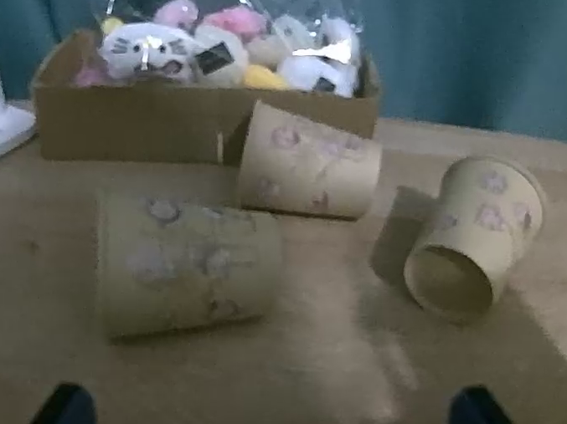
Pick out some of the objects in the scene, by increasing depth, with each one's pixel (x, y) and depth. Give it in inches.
- brown paper cup: [163, 265]; 8.5 in
- brown paper cup: [488, 212]; 9.9 in
- brown paper cup: [291, 163]; 11.7 in
- plush toy: [131, 50]; 12.2 in
- plush toy: [220, 58]; 13.1 in
- plush toy: [91, 74]; 13.3 in
- plush toy: [244, 22]; 13.7 in
- plush toy: [255, 75]; 13.7 in
- cardboard box: [142, 121]; 13.8 in
- plush toy: [302, 73]; 14.2 in
- plush toy: [340, 40]; 14.5 in
- plush toy: [287, 34]; 14.6 in

